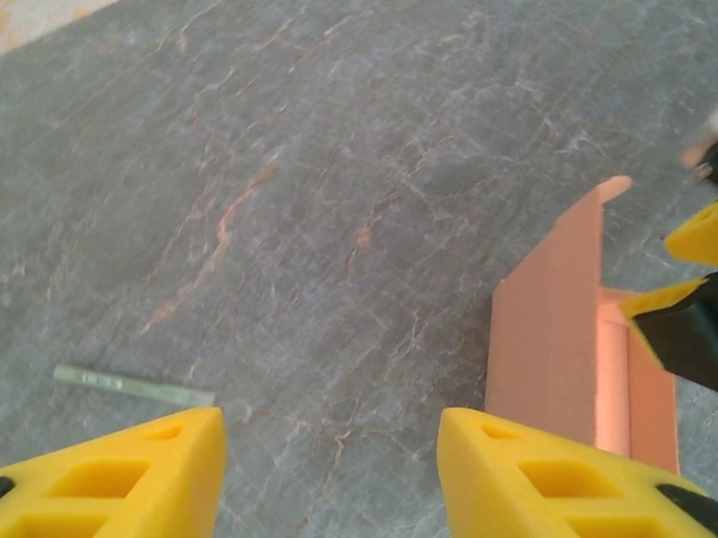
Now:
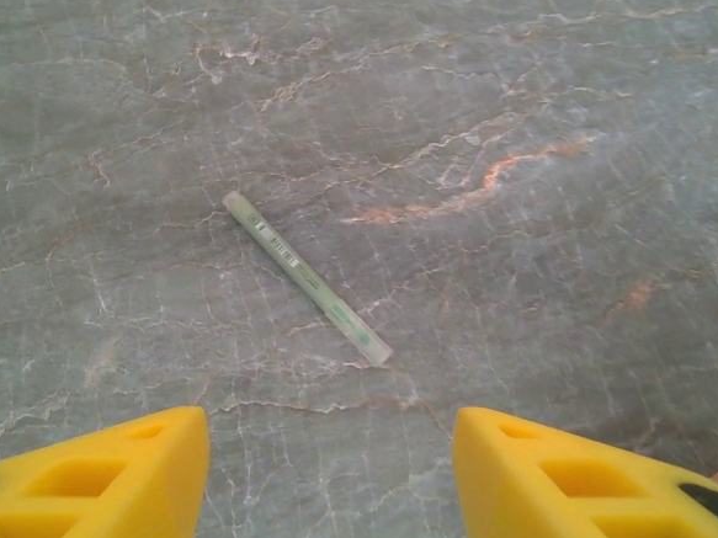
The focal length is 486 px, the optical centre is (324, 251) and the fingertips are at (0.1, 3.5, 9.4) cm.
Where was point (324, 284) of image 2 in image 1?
[147, 383]
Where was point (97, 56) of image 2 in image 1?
out of view
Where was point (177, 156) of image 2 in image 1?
[11, 369]
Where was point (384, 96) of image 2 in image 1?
[122, 230]
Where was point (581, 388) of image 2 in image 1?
[356, 326]
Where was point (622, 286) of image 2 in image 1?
[348, 240]
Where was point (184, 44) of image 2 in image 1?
out of view
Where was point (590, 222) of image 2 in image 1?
[304, 212]
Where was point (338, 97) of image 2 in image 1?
[92, 254]
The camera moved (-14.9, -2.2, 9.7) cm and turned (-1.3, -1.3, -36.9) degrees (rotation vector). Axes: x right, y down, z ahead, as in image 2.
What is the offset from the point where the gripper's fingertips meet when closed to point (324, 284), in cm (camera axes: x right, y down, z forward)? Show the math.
Match in image 1: (147, 383)
Lens distortion: small
With the camera's turn undone = (147, 383) rotated by (1.3, 1.3, 36.9) degrees = (120, 243)
Parallax in x = 120 - 324 = -204 px
Pixels from centre = 120 - 324 = -204 px
Depth = (focal length * move right - pixels from centre * move ahead) / parallax = (486 * (-14.9) - (-204) * 9.7) / (-204) = (-7241.4 - (-1978.8)) / (-204) = -5262.6 / (-204) = 25.8 cm
Right of the camera = (x - centre x) * depth / focal length = (324 - 324) * 25.8 / 486 = 0.0 cm
Down from the camera = (y - centre y) * depth / focal length = (284 - 251) * 25.8 / 486 = 1.8 cm
From the fingertips = (right, down, depth) - fingertips = (0.0, 1.8, 25.8) - (0.1, 3.5, 9.4) = (-0.1, -1.7, 16.4) cm
Would the fingertips close on that exact spot? no
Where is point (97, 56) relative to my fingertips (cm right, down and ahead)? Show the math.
Match in image 1: out of view, so can't triangulate
Estimated depth ~ 27.7 cm
Right of the camera = (x - centre x) * depth / focal length = (97 - 324) * 27.7 / 486 = -12.9 cm
Down from the camera = (y - centre y) * depth / focal length = (56 - 251) * 27.7 / 486 = -11.1 cm
From the fingertips = (right, down, depth) - fingertips = (-12.9, -11.1, 27.7) - (0.1, 3.5, 9.4) = (-13.0, -14.6, 18.3) cm
Would the fingertips close on that exact spot? no
